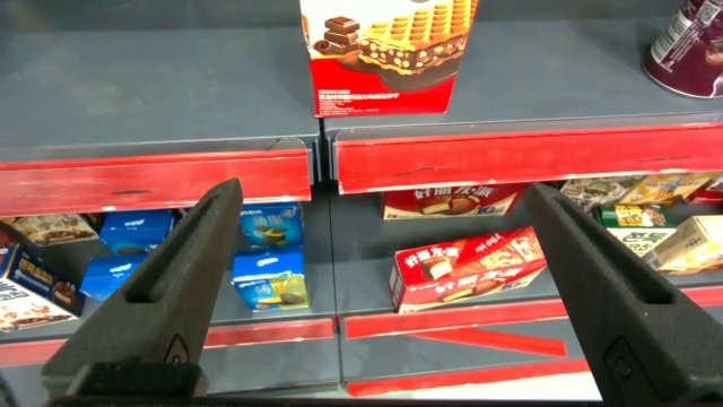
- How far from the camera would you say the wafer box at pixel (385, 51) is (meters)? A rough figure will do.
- 0.22 m, roughly.
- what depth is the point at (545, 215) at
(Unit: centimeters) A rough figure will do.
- Close to 11 cm.
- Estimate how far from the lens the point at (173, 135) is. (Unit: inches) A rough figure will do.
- Roughly 11 in.
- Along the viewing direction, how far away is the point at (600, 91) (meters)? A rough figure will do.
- Approximately 0.28 m.
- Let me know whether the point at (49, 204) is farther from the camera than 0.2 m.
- yes
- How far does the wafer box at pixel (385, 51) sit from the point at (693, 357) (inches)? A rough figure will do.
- Just about 8 in.
